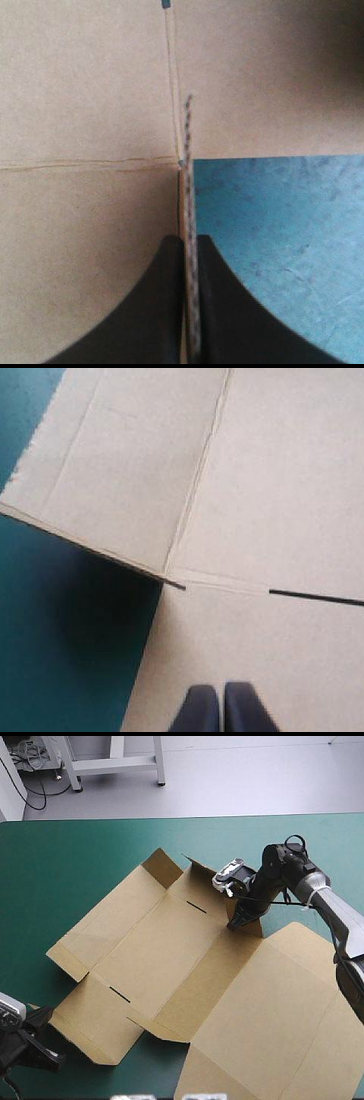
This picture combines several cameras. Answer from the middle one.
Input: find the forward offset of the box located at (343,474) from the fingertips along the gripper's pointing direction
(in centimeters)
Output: ~22.9 centimeters
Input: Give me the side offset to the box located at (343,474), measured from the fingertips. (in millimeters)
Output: 77 millimeters right
